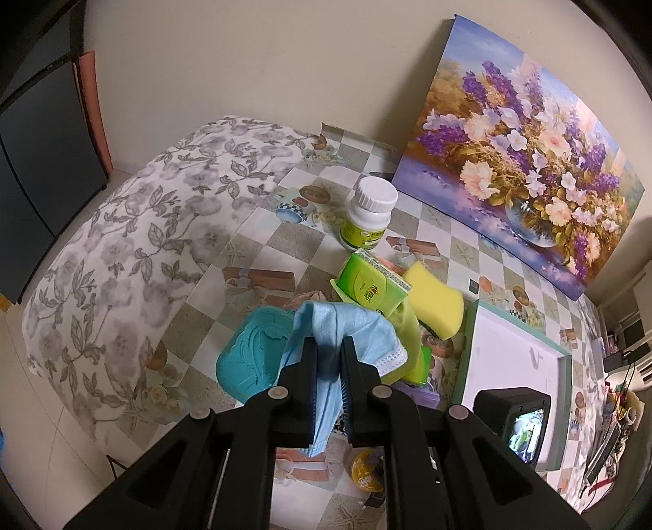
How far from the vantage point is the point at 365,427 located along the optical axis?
0.208ft

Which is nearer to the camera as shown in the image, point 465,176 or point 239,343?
point 239,343

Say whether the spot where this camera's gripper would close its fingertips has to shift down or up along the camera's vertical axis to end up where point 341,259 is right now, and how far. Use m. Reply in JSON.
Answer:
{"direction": "up", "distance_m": 0.064}

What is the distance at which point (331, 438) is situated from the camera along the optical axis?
8.94 inches

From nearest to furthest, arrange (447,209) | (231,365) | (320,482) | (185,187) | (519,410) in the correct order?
(519,410) → (231,365) → (320,482) → (185,187) → (447,209)

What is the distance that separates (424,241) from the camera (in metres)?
0.394

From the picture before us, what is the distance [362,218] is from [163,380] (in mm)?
304

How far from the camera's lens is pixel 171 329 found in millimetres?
254

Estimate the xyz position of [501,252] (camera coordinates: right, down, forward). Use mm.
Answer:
(367, -57, 425)

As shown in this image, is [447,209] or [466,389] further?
[447,209]

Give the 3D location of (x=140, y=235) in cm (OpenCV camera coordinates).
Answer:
(-28.9, -6.9, 31.0)

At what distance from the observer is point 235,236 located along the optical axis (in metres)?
0.336

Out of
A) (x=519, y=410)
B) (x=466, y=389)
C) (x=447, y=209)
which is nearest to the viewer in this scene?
(x=519, y=410)

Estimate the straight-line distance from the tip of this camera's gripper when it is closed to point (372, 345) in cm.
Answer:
2.6

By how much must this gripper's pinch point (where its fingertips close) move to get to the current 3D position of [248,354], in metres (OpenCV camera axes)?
(-0.057, 0.021, 0.046)

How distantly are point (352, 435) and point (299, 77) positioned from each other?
2.076ft

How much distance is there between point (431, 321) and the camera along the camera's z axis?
0.290 m

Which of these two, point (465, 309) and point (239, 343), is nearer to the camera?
point (239, 343)

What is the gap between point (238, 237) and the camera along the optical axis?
33.6cm

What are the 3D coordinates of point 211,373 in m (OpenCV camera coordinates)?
(-0.124, 0.102, 0.240)

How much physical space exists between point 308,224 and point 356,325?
0.870 feet

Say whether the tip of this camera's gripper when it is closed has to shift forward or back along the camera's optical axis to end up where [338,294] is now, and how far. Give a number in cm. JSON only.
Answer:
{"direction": "forward", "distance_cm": 12.2}

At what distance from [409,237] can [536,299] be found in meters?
0.319

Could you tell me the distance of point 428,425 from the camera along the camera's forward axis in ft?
0.209

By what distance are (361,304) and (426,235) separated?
22.7 cm

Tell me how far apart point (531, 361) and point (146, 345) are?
0.579m

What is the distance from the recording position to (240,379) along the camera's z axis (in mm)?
166
